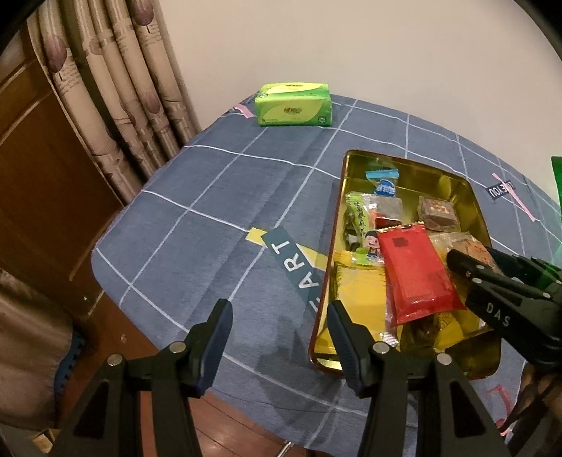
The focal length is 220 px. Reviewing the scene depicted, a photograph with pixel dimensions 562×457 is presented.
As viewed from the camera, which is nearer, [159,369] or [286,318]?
[159,369]

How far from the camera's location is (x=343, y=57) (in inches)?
15.31

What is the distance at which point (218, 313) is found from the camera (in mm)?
93

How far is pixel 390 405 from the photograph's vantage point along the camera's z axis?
0.04 metres

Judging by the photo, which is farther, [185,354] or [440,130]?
[440,130]

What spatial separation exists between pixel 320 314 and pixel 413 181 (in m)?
0.22

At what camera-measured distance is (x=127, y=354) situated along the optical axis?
0.62 meters

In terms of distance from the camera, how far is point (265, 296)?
0.665 feet

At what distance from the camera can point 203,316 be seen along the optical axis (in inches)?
7.69

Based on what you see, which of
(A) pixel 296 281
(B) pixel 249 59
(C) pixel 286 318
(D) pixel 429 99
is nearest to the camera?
(C) pixel 286 318

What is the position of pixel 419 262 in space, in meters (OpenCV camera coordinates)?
(0.120, 0.028, 0.166)

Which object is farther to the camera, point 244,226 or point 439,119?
point 439,119

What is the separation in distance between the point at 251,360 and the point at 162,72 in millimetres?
844

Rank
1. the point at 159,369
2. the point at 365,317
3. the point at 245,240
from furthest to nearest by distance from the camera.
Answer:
the point at 245,240 > the point at 365,317 > the point at 159,369

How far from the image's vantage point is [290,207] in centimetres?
26.3

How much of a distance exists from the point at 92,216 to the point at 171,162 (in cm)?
57.1

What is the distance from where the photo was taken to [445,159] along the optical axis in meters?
0.31

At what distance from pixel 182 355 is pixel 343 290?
0.13m

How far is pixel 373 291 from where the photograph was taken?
0.16 m

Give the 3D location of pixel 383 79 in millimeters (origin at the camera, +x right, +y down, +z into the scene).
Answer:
(230, -339, 384)

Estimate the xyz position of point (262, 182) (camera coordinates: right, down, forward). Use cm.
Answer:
(-2.5, -6.2, 29.6)

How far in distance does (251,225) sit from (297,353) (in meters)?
0.15

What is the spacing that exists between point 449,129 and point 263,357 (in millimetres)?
572
